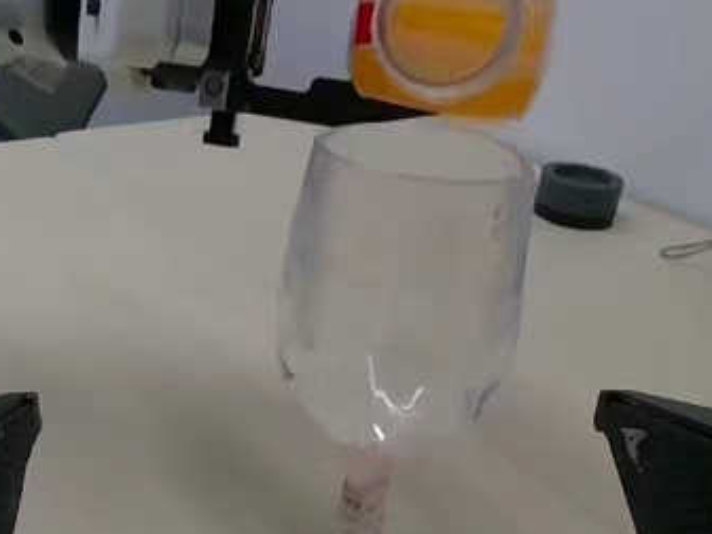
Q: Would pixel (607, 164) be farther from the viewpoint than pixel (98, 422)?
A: Yes.
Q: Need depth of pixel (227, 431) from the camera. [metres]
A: ~0.384 m.
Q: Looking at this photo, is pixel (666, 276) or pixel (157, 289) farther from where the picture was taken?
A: Pixel (666, 276).
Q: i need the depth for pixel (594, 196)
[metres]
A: ~0.674 m.
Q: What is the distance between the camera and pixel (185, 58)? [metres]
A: ~0.242 m.
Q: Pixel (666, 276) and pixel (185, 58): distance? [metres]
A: ~0.465 m.
